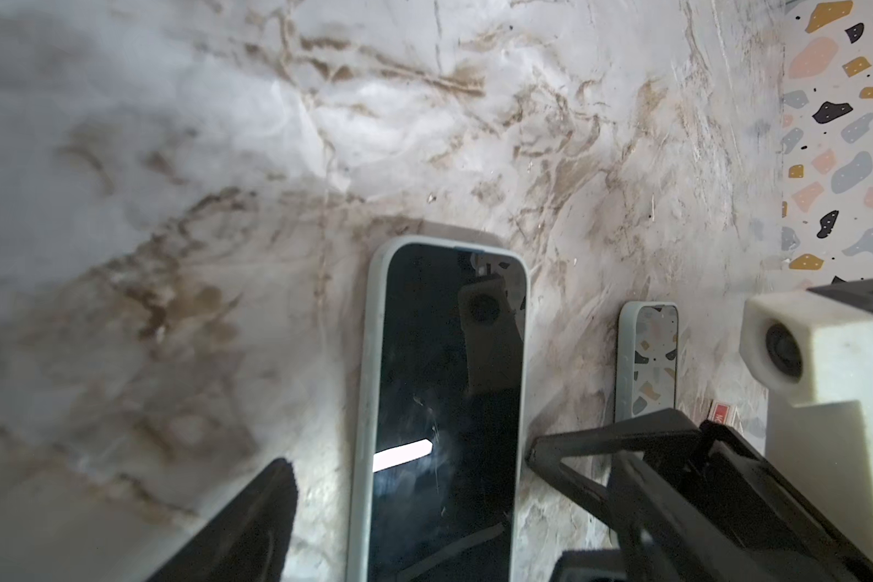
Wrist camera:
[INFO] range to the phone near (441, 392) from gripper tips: 1.7 inches.
